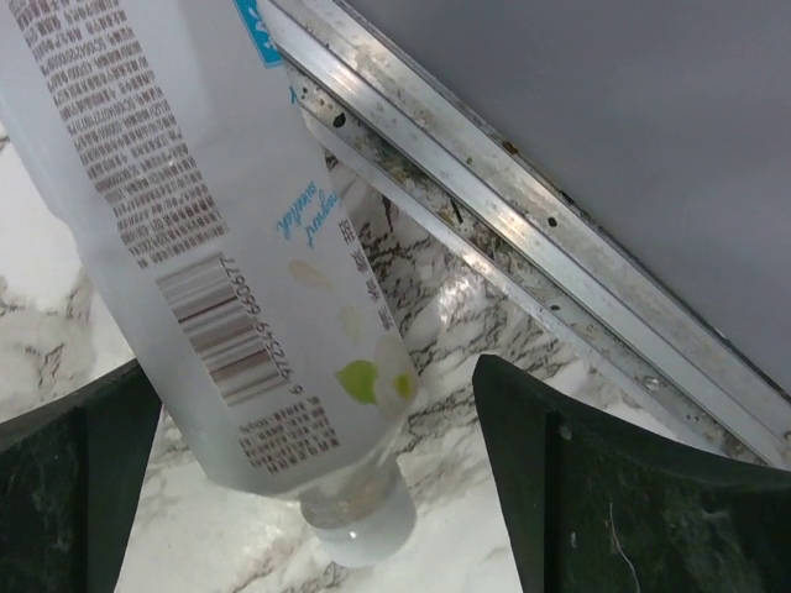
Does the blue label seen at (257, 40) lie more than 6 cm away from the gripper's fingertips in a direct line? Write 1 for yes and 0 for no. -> 1
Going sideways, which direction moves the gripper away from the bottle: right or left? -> Right.
